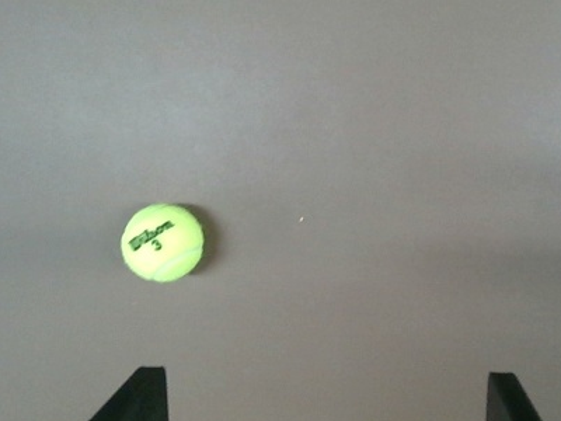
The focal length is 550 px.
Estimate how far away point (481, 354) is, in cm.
52.6
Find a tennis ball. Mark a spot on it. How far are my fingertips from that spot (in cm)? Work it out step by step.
Where the fingertips would meet: pixel (327, 402), depth ≈ 16.4 cm
Tennis ball: pixel (163, 239), depth ≈ 45.8 cm
Forward = object depth - fingertip depth = 45.8 - 16.4 = 29.4 cm
Right of the fingertips ≈ -15.7 cm
Down from the fingertips ≈ -2.6 cm
Distance = sqrt(forward^2 + right^2 + down^2) = sqrt(29.4^2 + (-15.7)^2 + (-2.6)^2) = 33.4 cm
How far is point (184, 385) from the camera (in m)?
0.532
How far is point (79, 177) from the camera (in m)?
0.513
